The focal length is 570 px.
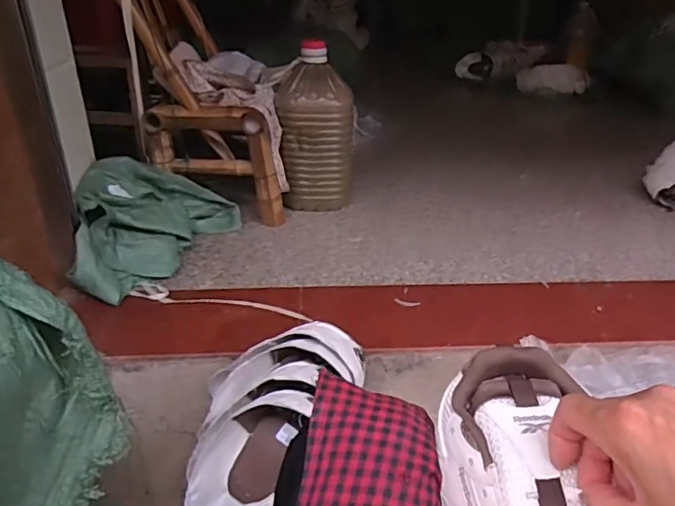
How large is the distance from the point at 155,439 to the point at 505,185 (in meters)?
1.148

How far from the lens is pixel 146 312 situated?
112.2 cm

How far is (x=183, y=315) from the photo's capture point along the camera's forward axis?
1.122m

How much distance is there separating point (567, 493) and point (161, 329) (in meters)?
0.890

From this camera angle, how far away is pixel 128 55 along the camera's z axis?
128.9cm

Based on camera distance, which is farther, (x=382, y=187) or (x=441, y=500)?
(x=382, y=187)

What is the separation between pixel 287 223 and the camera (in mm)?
1425

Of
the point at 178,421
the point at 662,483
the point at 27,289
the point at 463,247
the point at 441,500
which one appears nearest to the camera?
the point at 662,483

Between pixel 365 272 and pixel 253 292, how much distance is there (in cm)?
24.1

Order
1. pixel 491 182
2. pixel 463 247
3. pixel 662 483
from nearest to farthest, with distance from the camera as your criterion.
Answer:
pixel 662 483 → pixel 463 247 → pixel 491 182

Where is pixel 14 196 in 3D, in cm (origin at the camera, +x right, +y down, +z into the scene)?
(-53.7, -9.3, 98.3)

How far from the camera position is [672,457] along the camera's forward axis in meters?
0.248

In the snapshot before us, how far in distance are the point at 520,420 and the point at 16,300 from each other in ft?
1.537

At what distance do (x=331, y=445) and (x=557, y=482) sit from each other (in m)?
0.143

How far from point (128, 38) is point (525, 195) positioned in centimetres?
105.6

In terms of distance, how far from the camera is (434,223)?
143.1 cm

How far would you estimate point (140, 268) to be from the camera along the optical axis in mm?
1193

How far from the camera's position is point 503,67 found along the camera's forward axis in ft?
8.600

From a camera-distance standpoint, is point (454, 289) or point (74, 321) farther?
point (454, 289)

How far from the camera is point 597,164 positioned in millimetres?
1762

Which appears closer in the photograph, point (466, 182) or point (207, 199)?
point (207, 199)

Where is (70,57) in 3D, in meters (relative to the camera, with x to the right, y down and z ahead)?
(-0.557, -0.409, 1.226)

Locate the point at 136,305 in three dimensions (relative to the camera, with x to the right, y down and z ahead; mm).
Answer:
(-390, 103, 1133)
